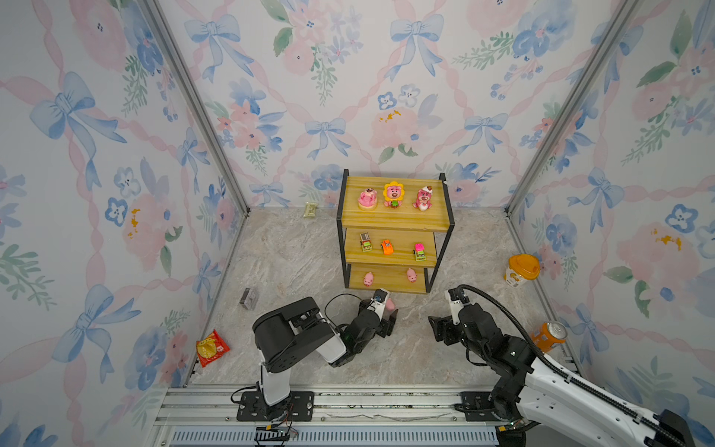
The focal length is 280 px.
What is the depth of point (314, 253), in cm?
108.2
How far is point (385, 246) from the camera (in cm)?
85.3
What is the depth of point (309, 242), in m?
1.12
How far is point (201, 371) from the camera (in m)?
0.82
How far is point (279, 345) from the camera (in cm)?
48.0
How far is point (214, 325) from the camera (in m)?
0.91
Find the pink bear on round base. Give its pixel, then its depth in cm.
(368, 200), 72.8 cm
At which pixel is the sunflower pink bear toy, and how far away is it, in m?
(393, 192), 0.722 m
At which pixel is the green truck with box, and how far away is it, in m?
(365, 238), 0.855 m
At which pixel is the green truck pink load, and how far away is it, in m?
(419, 251), 0.837 m
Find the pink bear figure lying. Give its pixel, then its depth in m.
(423, 199), 0.716 m
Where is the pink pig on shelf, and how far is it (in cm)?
(412, 276), 97.6 cm
